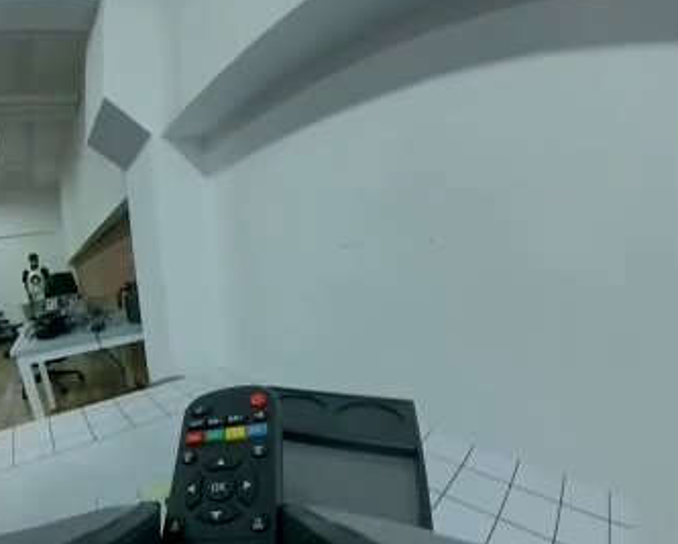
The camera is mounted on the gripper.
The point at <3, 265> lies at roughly 3.28 meters from the camera.
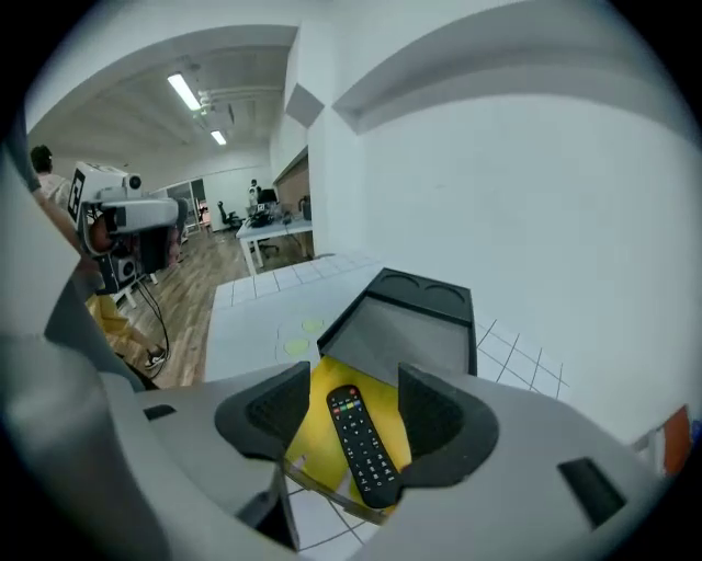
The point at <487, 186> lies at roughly 0.35 meters from the camera.
